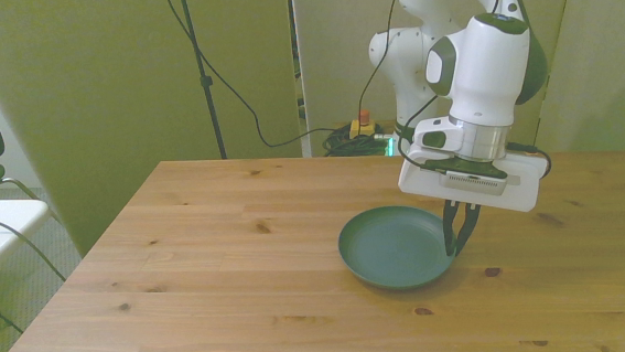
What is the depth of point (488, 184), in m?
0.607
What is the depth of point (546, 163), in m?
0.593
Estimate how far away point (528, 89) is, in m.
0.626
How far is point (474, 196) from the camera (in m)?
0.619
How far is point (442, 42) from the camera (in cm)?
60.8
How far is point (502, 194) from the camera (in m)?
0.609
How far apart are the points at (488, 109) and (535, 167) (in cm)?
11.2
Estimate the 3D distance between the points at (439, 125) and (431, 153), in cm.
4.4
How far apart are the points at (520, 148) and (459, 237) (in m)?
0.163
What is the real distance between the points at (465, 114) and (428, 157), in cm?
8.0
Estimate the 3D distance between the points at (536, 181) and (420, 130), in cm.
17.4
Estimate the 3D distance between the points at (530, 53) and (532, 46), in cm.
1.4
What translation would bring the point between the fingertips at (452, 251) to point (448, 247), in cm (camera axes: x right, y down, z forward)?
-1.0, -0.7, -1.4
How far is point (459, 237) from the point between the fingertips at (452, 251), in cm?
3.5
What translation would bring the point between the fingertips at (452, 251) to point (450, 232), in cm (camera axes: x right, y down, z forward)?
-0.9, -3.3, -2.5
